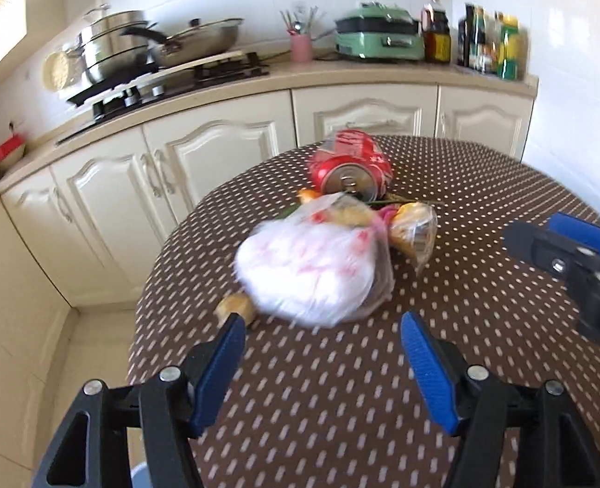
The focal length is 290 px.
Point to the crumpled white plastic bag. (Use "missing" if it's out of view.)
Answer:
(315, 267)
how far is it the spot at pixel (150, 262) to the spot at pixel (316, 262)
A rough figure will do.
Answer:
Looks like 35 in.
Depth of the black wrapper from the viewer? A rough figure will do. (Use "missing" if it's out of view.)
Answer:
missing
